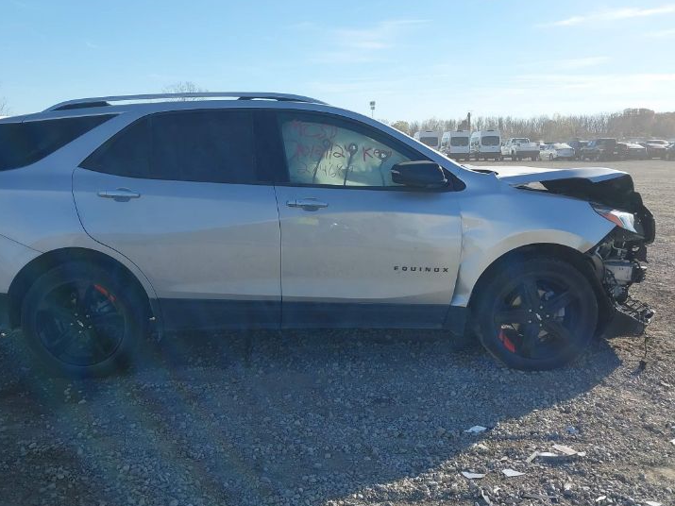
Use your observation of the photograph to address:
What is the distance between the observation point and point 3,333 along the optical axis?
5.73 m

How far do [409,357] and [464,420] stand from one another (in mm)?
1133

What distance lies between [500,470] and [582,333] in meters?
1.77

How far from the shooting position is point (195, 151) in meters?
4.82

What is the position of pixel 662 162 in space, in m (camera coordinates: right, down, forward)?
(24.43, -6.79, 49.80)

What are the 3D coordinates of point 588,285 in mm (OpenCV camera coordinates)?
(1887, 245, 4950)

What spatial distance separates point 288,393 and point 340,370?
55 centimetres

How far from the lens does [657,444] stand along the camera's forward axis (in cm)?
393

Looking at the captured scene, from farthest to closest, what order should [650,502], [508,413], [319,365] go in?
[319,365] > [508,413] > [650,502]

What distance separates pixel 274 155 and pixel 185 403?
1.89 m

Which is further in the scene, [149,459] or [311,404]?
[311,404]

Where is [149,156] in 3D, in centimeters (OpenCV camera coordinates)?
(-139, -72, 479)

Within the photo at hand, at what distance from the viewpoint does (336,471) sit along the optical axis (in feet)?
11.8

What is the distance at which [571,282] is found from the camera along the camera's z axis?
4942 millimetres

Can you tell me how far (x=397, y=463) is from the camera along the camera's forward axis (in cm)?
367

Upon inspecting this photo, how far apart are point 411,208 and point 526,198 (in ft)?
2.94

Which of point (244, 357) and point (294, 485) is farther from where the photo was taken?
point (244, 357)

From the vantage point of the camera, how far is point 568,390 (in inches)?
185

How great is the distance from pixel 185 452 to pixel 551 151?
188ft

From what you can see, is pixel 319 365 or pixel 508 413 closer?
pixel 508 413

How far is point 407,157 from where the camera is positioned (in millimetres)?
4880

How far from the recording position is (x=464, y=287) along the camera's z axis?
192 inches

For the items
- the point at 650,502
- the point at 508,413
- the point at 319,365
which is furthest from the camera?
the point at 319,365
